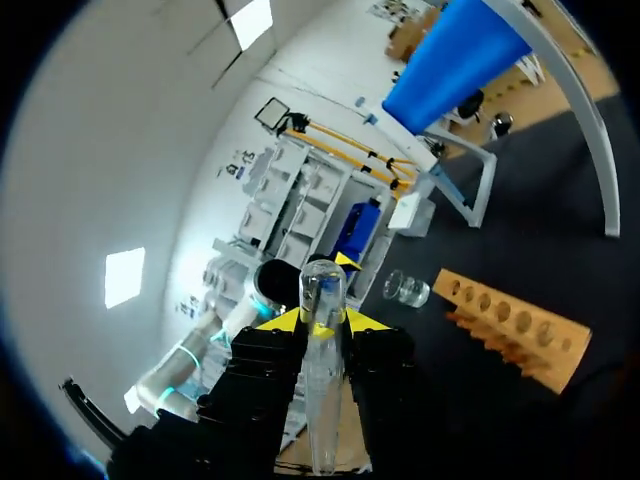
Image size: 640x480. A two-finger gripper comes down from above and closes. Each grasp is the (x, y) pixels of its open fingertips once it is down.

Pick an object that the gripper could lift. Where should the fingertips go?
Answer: [[396, 306], [411, 270]]

